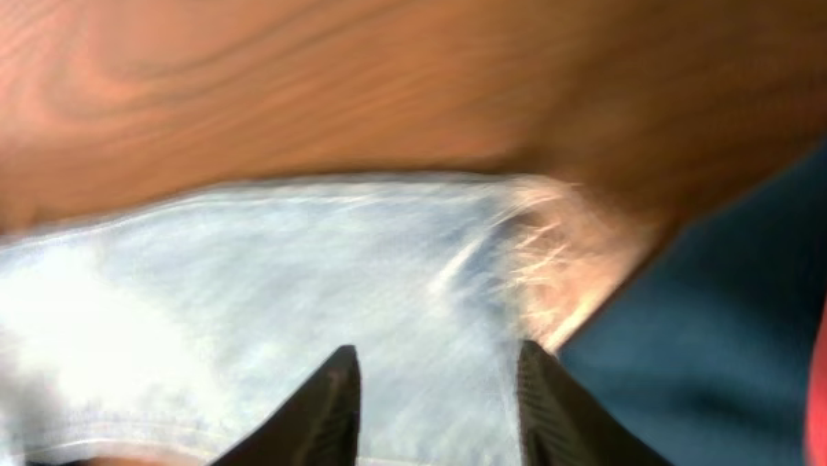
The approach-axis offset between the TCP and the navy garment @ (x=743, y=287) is 1.2 cm.
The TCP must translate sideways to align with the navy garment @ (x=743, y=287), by 6.9 cm right.
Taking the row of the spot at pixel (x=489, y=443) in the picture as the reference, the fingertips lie above it.
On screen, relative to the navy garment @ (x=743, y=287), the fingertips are lower.
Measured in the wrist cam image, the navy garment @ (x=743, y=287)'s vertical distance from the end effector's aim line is 1.6 cm up.
